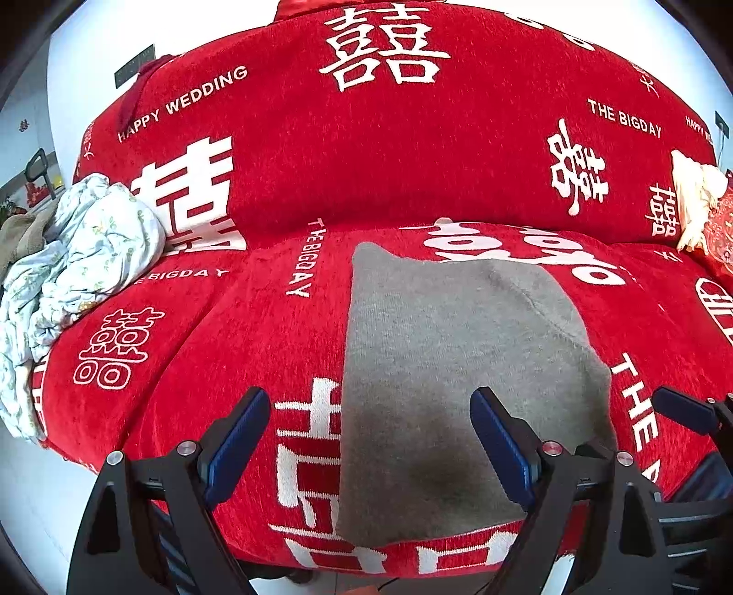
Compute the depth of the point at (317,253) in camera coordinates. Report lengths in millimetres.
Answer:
465 mm.
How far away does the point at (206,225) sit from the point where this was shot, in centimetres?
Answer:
54 cm.
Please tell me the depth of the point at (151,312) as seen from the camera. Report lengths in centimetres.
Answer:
38 cm.
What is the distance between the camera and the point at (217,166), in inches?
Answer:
20 in.
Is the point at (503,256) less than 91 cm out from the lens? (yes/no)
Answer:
Yes.
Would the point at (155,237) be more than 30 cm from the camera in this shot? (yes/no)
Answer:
Yes.
